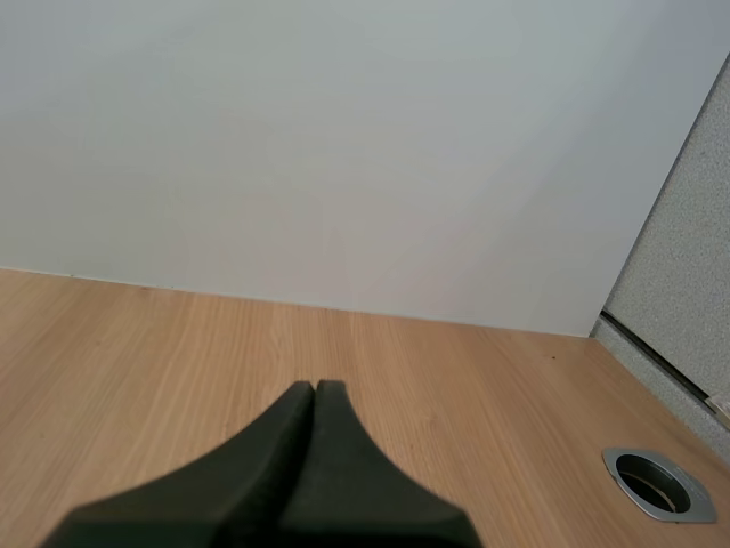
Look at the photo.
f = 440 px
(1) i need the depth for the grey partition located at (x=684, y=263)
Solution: 451 millimeters
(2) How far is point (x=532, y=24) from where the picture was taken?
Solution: 382 millimeters
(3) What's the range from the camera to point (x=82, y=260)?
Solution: 437 millimeters
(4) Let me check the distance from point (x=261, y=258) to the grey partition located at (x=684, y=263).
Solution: 437 millimeters
